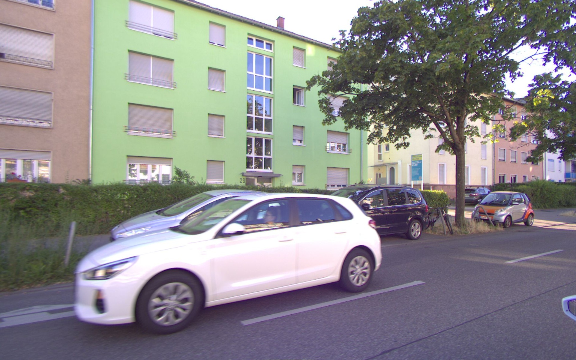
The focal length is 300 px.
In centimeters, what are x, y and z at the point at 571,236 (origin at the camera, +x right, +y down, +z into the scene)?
(941, 175, 989)

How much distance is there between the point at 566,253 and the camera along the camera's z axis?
22.9ft

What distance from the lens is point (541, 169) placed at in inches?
1675

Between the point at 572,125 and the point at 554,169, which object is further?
the point at 554,169

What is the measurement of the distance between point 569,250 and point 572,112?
56.3ft

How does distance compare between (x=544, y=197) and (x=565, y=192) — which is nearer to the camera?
(x=544, y=197)

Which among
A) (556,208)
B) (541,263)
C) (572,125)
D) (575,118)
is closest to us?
(541,263)

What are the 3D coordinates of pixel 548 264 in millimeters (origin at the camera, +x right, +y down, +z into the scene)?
(5281, 1610, 6032)

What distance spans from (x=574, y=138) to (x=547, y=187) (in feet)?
23.3

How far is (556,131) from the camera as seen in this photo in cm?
2052

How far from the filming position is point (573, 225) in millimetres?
13331

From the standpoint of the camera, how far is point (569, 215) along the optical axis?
1775 cm

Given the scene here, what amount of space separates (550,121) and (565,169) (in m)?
39.4

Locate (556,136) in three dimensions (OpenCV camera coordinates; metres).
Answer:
(17.62, -2.93, 19.57)

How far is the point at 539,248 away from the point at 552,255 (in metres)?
1.02

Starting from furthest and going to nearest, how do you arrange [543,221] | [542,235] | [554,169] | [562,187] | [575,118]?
[554,169], [562,187], [575,118], [543,221], [542,235]

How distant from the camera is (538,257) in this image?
662cm

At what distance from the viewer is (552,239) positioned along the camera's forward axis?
9289 millimetres

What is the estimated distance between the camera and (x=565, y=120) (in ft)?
63.2

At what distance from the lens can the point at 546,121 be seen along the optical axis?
63.4 ft

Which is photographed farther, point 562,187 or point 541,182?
point 562,187

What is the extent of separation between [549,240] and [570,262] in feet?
12.1

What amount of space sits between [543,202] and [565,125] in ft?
29.6
